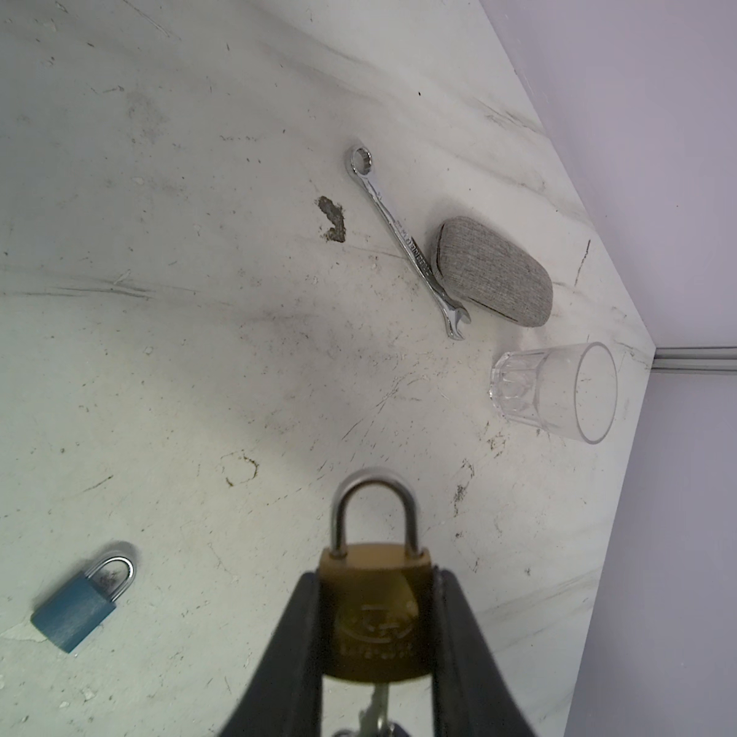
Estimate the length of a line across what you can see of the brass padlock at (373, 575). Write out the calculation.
Actual span ≈ 2.4 cm
Edge pixels: (318, 575), (432, 575)
Span in the image = 432 - 318 = 114 px
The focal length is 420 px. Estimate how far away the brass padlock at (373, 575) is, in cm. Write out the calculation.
Distance = focal length * actual span / span in the image = 420 * 2.4 / 114 = 8.8 cm
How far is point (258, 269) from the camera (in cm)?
26.1
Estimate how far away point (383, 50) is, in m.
0.32
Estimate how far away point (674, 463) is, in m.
0.64
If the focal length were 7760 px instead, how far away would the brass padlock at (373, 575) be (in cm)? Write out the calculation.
Distance = focal length * actual span / span in the image = 7760 * 2.4 / 114 = 163.4 cm
